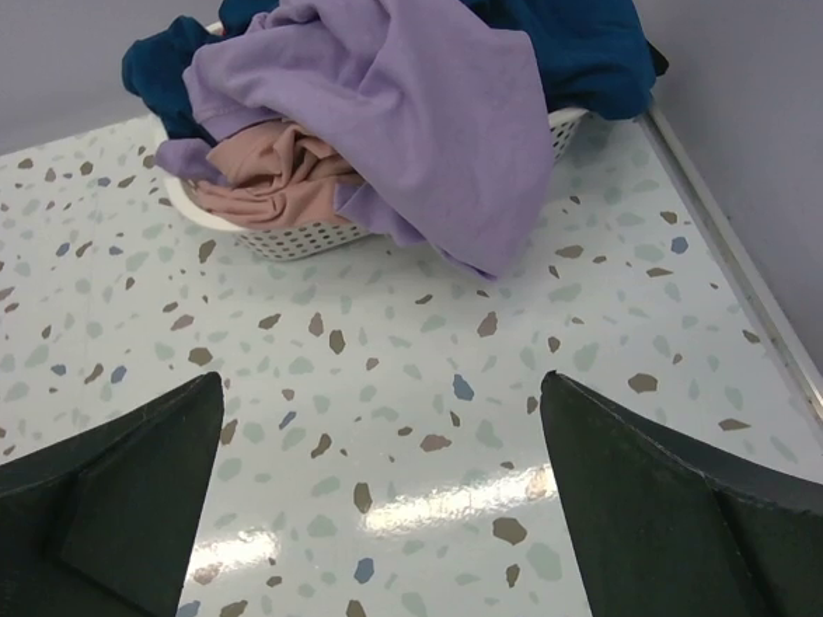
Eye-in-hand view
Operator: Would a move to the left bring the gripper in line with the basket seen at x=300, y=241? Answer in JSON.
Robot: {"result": true}
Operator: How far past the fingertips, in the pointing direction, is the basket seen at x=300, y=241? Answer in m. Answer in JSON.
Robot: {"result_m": 0.241}
